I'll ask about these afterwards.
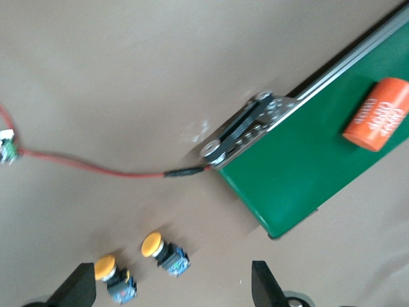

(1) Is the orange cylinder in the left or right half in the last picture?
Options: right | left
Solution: right
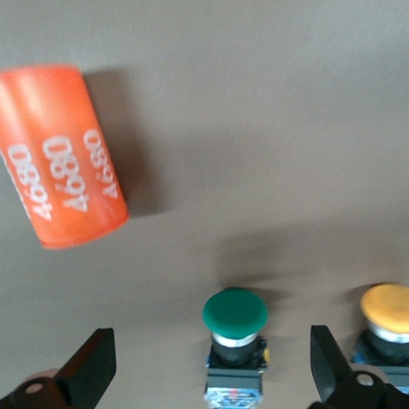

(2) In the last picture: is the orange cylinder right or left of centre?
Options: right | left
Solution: left
